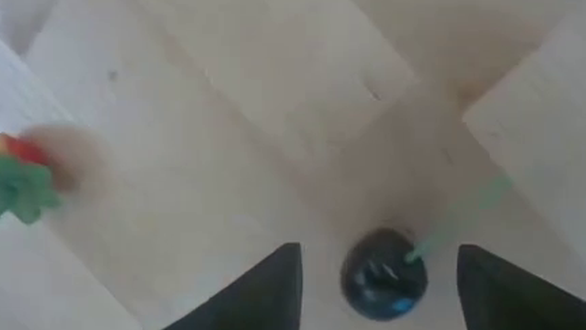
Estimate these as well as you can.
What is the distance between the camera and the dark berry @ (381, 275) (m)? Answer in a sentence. In this image, the depth of the dark berry @ (381, 275) is roughly 0.118 m.
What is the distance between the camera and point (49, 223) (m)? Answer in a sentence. In this image, the depth of point (49, 223) is roughly 0.176 m.
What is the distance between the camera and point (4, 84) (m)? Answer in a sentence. In this image, the depth of point (4, 84) is roughly 0.169 m.
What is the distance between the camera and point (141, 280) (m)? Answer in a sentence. In this image, the depth of point (141, 280) is roughly 0.166 m.
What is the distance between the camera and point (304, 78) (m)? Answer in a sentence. In this image, the depth of point (304, 78) is roughly 0.127 m.
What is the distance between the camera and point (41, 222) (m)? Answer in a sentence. In this image, the depth of point (41, 222) is roughly 0.178 m.
